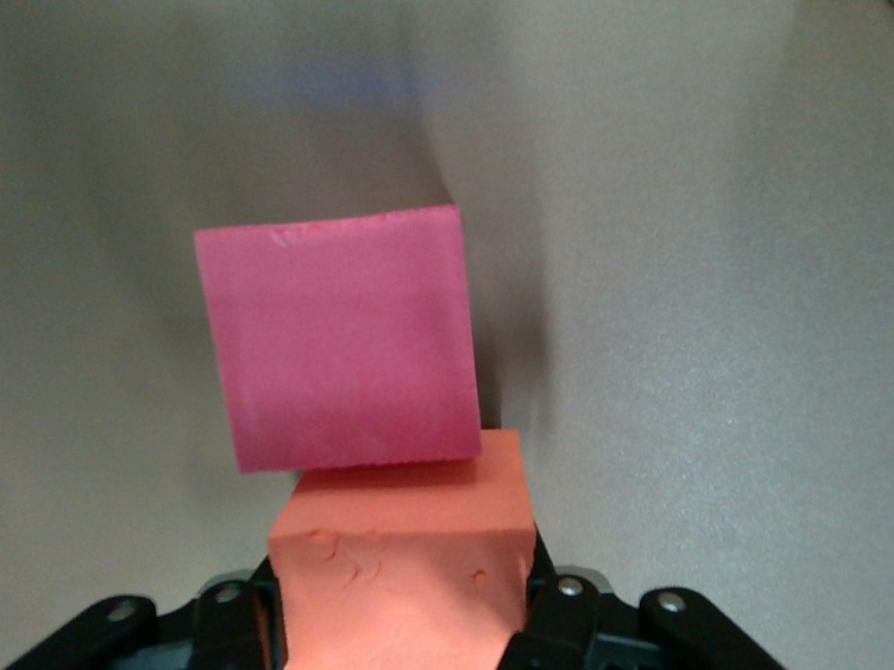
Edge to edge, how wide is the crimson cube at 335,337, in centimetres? around 5.9 cm
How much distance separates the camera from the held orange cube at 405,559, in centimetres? around 11.7 cm
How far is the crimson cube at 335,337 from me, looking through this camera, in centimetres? around 12.5 cm
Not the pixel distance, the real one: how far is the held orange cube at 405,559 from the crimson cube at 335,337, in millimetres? around 52 mm
